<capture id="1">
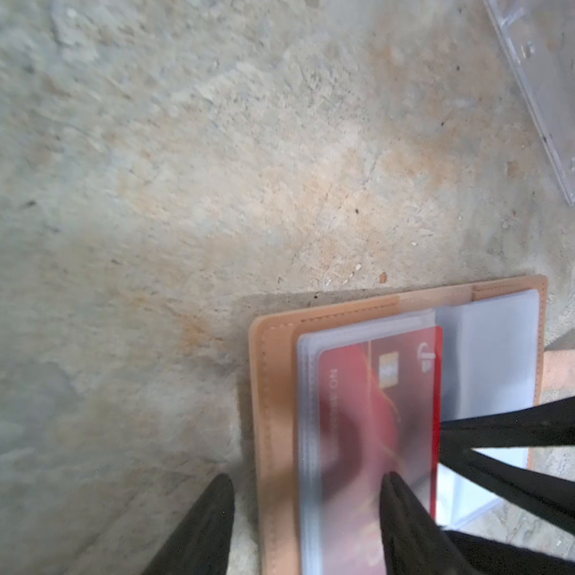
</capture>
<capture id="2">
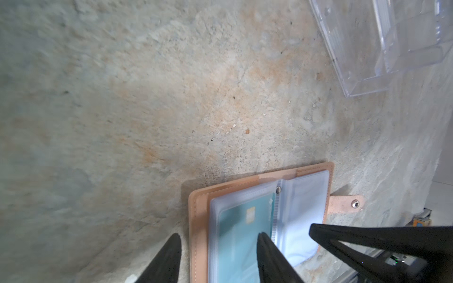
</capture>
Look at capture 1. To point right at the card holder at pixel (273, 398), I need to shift 0.009 meters left and 0.019 meters up.
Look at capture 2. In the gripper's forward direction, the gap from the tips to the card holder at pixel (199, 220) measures 0.014 meters.
